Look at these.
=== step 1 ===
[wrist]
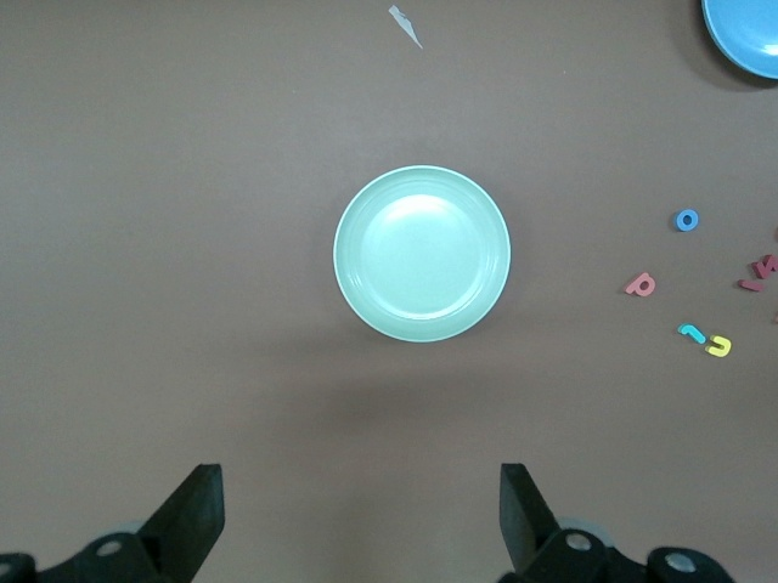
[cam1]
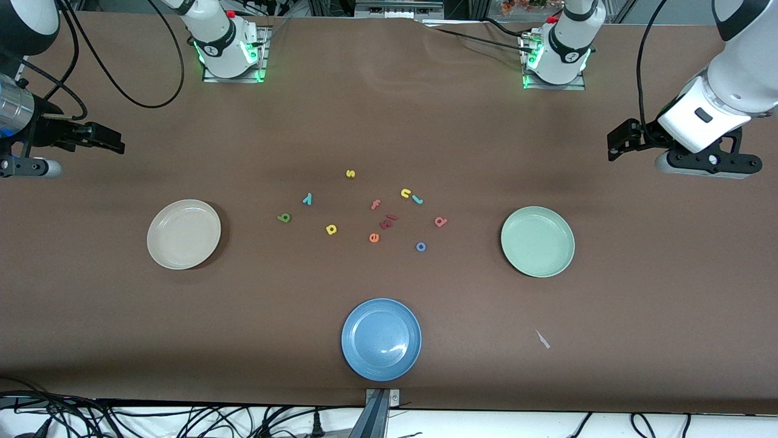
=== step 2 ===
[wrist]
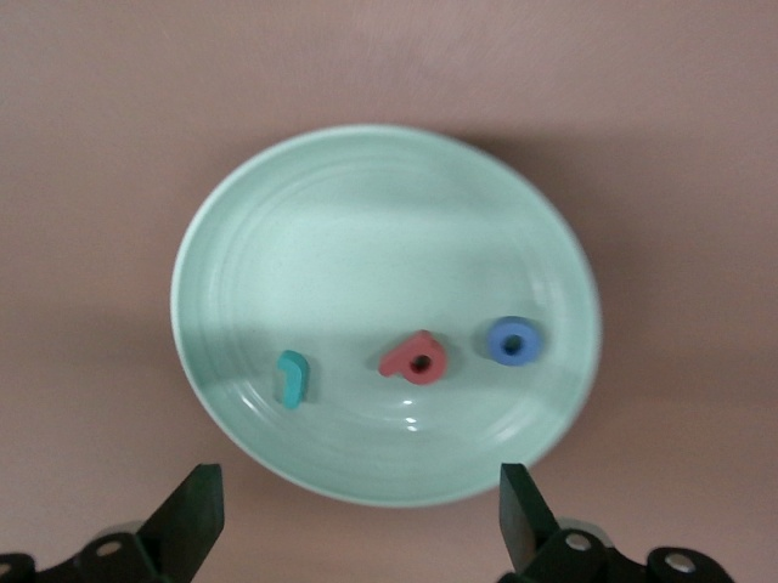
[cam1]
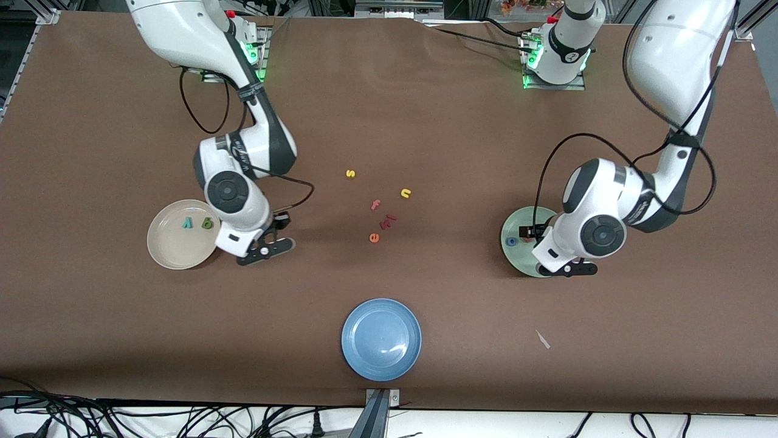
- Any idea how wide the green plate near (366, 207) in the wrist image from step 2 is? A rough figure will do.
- About 19 cm.
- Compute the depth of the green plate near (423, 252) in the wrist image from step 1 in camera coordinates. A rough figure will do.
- About 54 cm.
